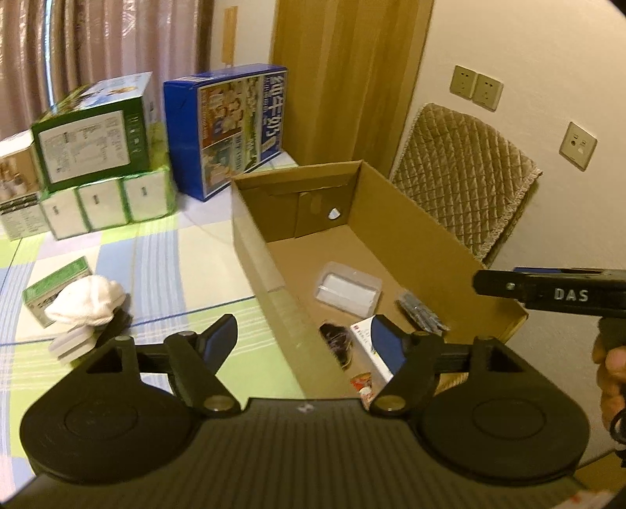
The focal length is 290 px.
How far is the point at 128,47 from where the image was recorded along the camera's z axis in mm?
882

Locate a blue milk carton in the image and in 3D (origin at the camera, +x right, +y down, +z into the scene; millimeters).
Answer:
(235,129), at (-135, -229, 517)

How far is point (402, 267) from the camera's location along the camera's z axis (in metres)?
0.422

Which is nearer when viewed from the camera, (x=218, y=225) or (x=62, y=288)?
(x=62, y=288)

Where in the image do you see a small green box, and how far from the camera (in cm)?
[55, 290], 27.6 cm

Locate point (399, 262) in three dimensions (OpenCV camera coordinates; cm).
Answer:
(14.0, 1.8, 42.4)

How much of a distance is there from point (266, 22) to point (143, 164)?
1.556ft

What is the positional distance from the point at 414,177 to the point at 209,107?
0.647 m

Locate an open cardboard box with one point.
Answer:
(250, 243)

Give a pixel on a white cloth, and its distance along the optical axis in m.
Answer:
(86, 300), 0.274 m

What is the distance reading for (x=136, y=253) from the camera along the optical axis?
41.2 centimetres

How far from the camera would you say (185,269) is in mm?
406

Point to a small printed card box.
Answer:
(368, 349)

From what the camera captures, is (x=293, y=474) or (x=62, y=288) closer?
(x=293, y=474)

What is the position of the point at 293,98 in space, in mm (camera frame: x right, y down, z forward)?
(-33, -385, 675)

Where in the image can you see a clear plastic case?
[348,290]

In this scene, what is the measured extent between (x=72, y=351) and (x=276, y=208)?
338 millimetres

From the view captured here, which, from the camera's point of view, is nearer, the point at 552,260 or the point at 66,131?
the point at 66,131

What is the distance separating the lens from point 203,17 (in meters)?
0.961

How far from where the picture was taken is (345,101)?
748mm

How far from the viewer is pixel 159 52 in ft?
3.316

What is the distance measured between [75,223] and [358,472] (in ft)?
1.827

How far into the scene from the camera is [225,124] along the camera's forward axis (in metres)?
0.484
